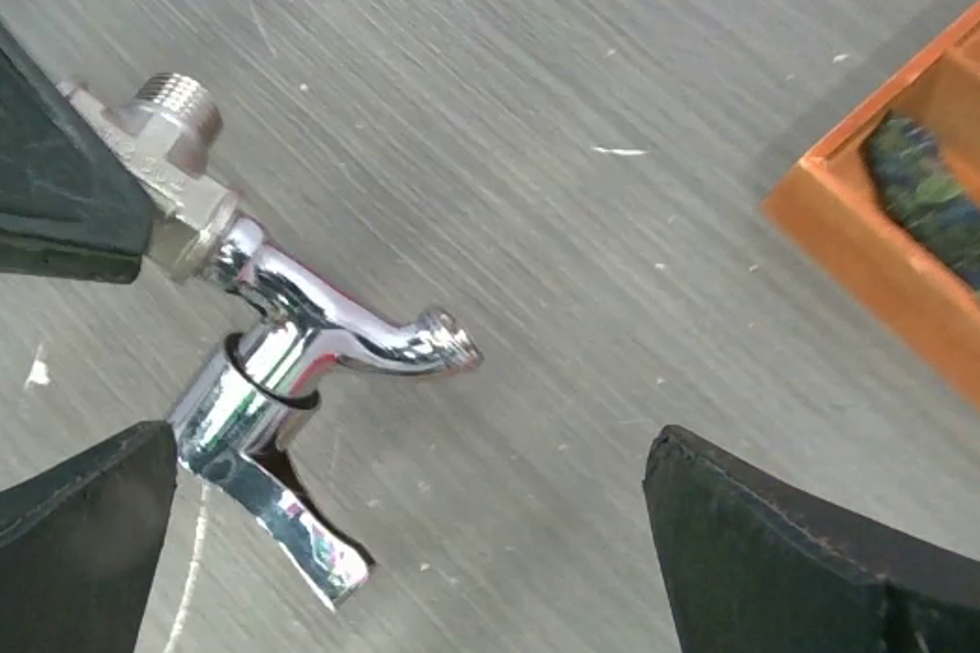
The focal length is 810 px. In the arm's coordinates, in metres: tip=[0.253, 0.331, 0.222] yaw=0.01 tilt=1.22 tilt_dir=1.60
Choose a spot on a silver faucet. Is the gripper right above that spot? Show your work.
Silver faucet: at (251, 399)
Where the gripper would land: (438, 549)
Offset right in the picture ≈ -0.037 m
Offset up in the picture ≈ 0.017 m
Picture right, in the arm's axes = (cos(yaw), sin(yaw)) = (cos(0.01), sin(0.01)) = (1.000, 0.010)
Picture up, in the arm's axes = (-sin(yaw), cos(yaw)) = (-0.010, 1.000)
Move = offset right × picture right + offset up × picture up = -0.037 × (1.000, 0.010) + 0.017 × (-0.010, 1.000) = (-0.037, 0.017) m
Target = tip + move = (0.253, 0.331) + (-0.037, 0.017) = (0.216, 0.348) m
Distance to move = √((-0.037)² + 0.017²) = 0.041 m
Lined up (within 0.02 m)? 0.041 ≥ 0.02, so no
